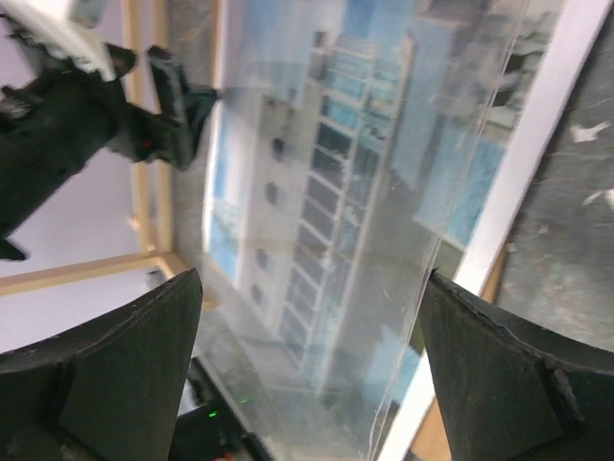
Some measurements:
- What's the distance from my viewpoint to the spot at pixel 0,237? Tell me briefly.
- Its depth is about 0.241 m.
- How far would I have to move to get from the spot at pixel 117,91 to the spot at pixel 388,103 in a straight line? Tell me briefly.
- My estimate is 0.170 m.
- Can you tell me which is farther away, the spot at pixel 531,272 or the spot at pixel 93,323? Tell me briefly.
- Farther: the spot at pixel 531,272
- Is the spot at pixel 271,380 or is the spot at pixel 117,91 the farther one from the camera? Tell me briefly.
- It would be the spot at pixel 271,380.
- Please estimate how far the spot at pixel 264,116 lies from the spot at pixel 531,272. Tell me briefly.
- Close to 0.215 m.
- Along the viewing direction, how far away is the spot at pixel 388,103? Tell me briefly.
- Depth: 0.206 m.
- Next, the distance between the spot at pixel 0,237 and the spot at pixel 271,380. Tell me briefly.
- Approximately 0.235 m.
- How far does the spot at pixel 264,116 lie from the point of view of this shot? Tell me briefly.
- Depth: 0.309 m.
